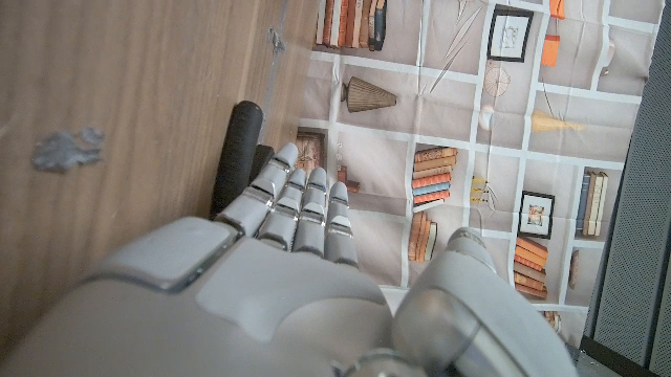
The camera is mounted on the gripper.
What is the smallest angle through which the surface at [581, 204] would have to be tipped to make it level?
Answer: Approx. 89 degrees
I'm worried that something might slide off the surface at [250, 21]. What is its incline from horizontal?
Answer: Approx. 0 degrees
